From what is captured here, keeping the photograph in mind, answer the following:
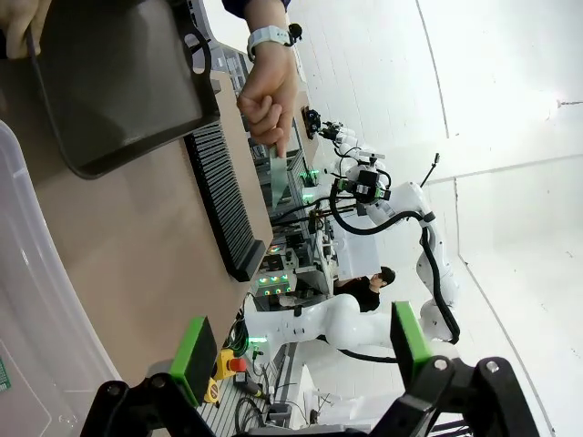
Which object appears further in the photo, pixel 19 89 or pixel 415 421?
pixel 19 89

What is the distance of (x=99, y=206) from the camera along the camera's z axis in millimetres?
395

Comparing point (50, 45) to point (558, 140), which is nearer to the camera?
point (50, 45)

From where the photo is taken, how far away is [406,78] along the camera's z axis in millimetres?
3765

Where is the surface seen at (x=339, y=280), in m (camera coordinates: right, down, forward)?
(0.467, 0.556, 3.148)

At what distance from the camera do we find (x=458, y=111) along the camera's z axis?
3.804 meters

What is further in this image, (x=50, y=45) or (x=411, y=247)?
(x=411, y=247)

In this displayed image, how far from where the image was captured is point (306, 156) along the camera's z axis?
2.527m

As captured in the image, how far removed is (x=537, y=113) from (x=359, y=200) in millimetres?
3430

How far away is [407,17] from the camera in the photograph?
3.419m

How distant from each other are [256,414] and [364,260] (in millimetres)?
1993

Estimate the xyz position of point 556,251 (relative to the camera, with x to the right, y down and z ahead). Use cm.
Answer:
(392.0, 41.8, 376.0)

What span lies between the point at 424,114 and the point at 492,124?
101.3 cm

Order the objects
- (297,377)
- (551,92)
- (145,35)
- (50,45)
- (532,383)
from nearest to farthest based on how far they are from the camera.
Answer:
(50,45), (145,35), (297,377), (532,383), (551,92)

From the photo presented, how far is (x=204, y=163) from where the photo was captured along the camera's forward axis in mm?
700

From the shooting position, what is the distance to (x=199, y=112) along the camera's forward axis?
0.666 meters

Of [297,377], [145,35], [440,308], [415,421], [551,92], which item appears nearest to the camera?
[415,421]

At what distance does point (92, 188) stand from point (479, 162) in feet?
15.417

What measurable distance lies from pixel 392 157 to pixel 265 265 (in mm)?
2328

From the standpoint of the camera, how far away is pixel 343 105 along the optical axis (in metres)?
4.041

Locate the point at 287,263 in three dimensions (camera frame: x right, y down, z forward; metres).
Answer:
(-0.034, 0.368, 3.022)

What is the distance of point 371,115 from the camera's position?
403.6 cm

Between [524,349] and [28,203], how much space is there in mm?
3868
